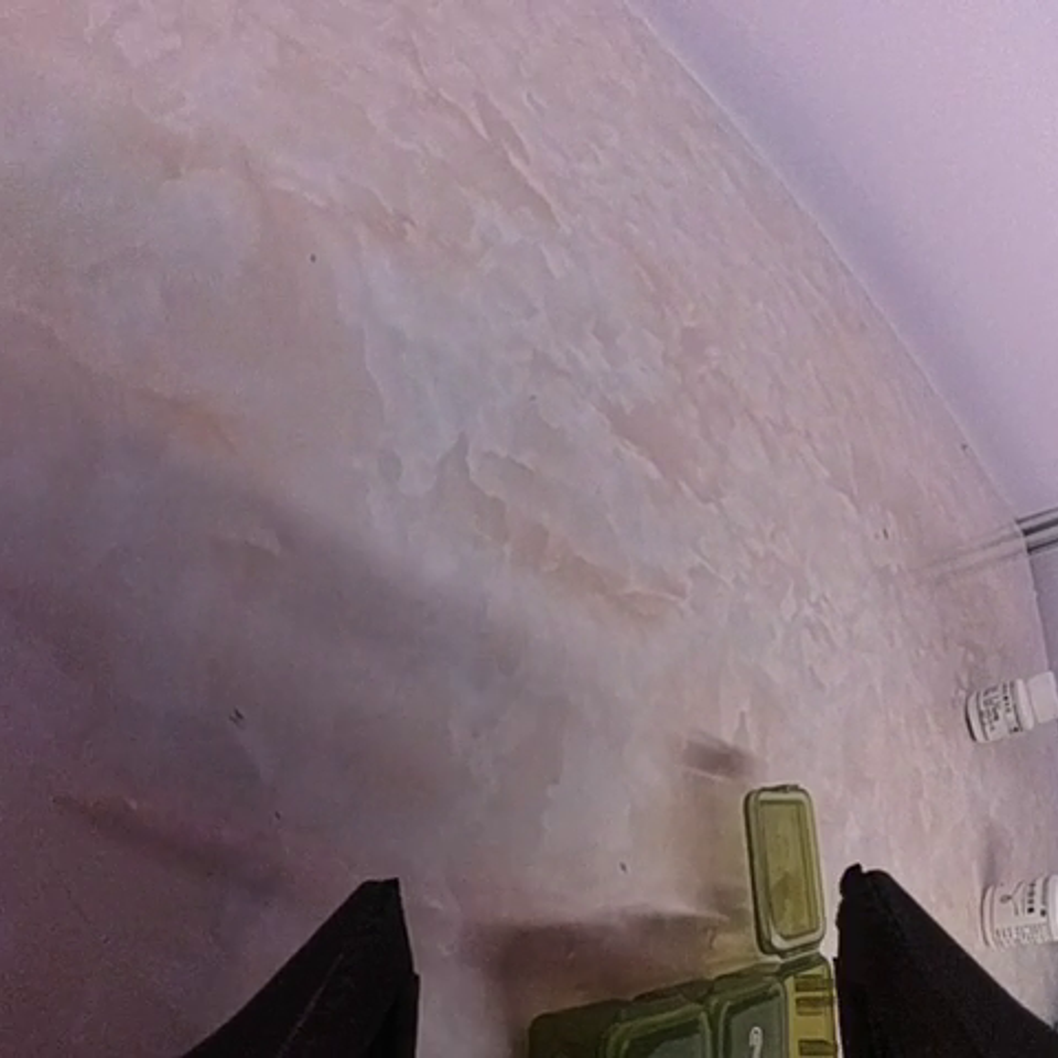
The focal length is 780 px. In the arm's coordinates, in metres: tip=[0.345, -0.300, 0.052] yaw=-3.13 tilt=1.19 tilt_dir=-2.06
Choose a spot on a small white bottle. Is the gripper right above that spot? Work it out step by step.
Small white bottle: pixel (1045, 909)
Going straight down, the gripper lands at: (427, 912)
Error right in the image ≈ 0.323 m
Error up in the image ≈ -0.019 m
Image right, in the arm's axes = (cos(yaw), sin(yaw)) = (cos(-3.13), sin(-3.13)) = (-1.000, -0.012)
Image up, in the arm's axes = (-sin(yaw), cos(yaw)) = (0.012, -1.000)
Move = error right * image right + error up * image up = 0.323 * (-1.000, -0.012) + (-0.019) * (0.012, -1.000) = (-0.323, 0.015) m
Goal = tip + move = (0.345, -0.300) + (-0.323, 0.015) = (0.022, -0.285) m
Distance to move = sqrt((-0.323)^2 + 0.015^2) = 0.323 m
Lined up (within 0.02 m)? 0.323 >= 0.02, so no
